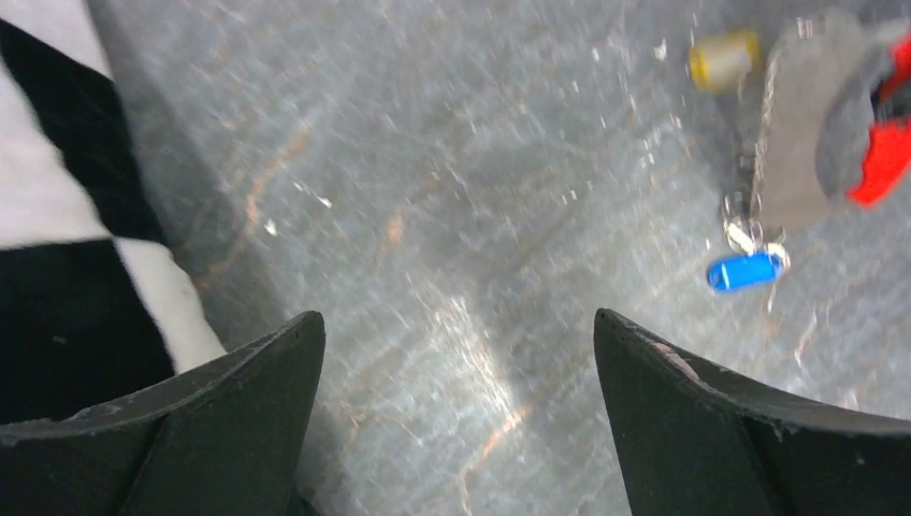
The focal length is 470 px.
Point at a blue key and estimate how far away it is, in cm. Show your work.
Pixel: (738, 273)
Edge pixels: (708, 279), (781, 262)
Size in the image = sqrt((781 - 708)^2 + (279 - 262)^2) = 75 px
Actual size ≈ 5.3 cm
Depth = focal length * actual size / size in the image = 470 * 5.3 / 75 = 33.2 cm
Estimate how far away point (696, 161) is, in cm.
33.1
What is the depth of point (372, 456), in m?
0.363
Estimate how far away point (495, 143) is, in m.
0.339
